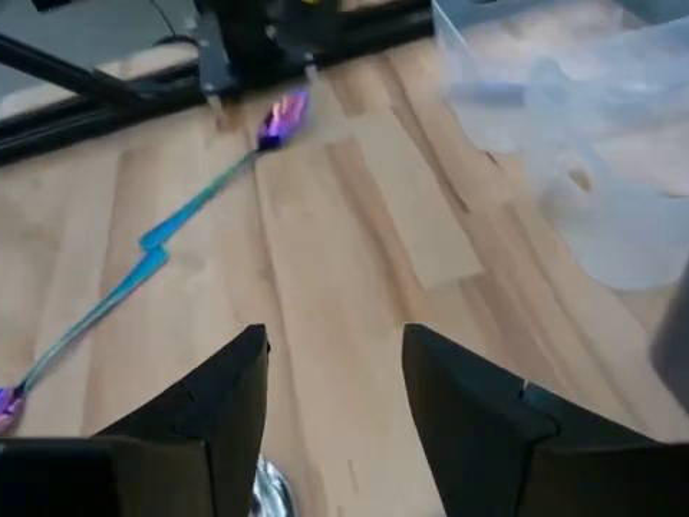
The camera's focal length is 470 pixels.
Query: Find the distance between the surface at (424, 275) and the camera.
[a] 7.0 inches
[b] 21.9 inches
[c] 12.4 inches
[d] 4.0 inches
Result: [c] 12.4 inches
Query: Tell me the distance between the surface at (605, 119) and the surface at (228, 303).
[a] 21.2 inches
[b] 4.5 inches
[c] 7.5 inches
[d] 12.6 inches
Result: [d] 12.6 inches
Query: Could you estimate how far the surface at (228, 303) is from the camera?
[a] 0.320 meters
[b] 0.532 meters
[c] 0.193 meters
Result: [a] 0.320 meters
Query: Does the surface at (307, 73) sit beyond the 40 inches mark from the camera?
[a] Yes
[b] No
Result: [b] No
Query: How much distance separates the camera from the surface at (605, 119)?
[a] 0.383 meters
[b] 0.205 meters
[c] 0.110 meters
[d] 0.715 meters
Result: [a] 0.383 meters
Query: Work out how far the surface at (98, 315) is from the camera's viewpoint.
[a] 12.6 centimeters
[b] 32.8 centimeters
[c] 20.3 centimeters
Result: [b] 32.8 centimeters
